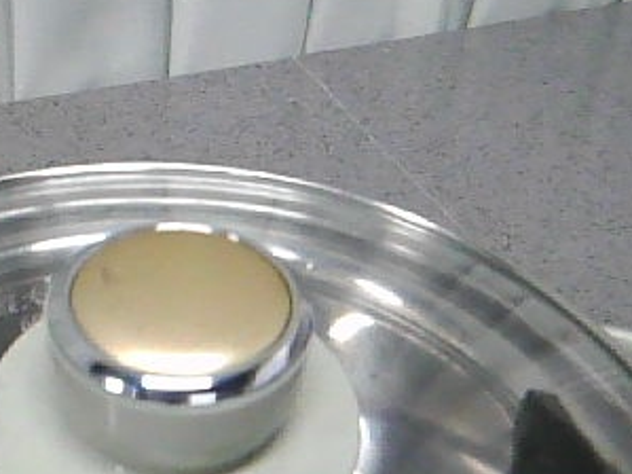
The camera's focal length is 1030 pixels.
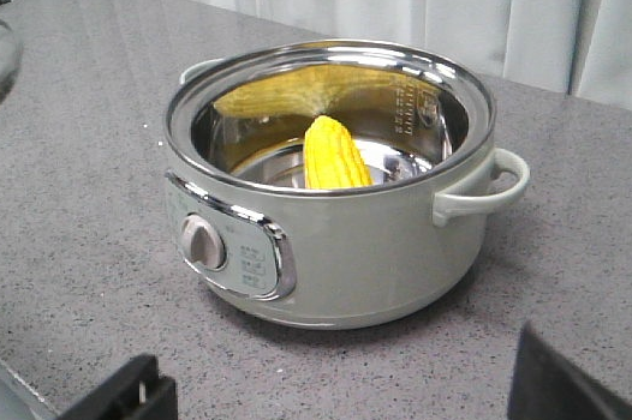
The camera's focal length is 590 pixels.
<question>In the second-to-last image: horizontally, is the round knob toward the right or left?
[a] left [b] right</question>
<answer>a</answer>
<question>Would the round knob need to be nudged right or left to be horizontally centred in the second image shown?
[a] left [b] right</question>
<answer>b</answer>
